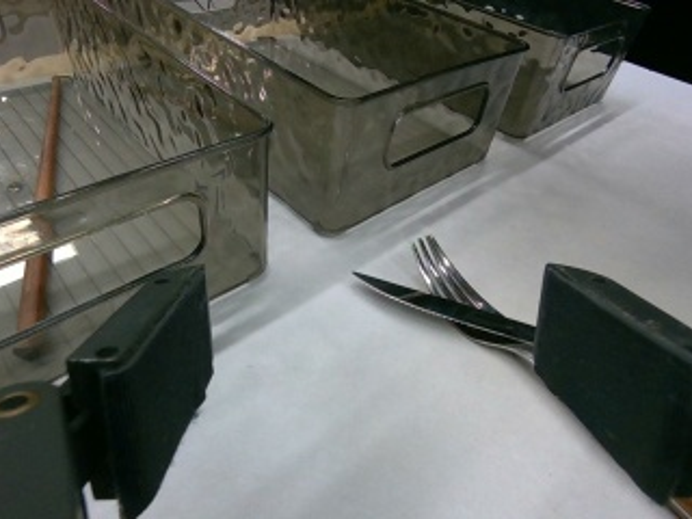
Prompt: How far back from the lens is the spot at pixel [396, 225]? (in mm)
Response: 262 millimetres

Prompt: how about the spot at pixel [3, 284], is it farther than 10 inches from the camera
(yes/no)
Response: no

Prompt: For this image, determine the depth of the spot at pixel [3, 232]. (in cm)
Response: 12.4 centimetres

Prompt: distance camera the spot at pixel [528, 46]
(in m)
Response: 0.269 metres

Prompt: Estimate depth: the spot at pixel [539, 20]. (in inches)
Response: 17.0 inches

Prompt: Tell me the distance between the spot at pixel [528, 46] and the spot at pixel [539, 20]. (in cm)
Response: 20.3 centimetres

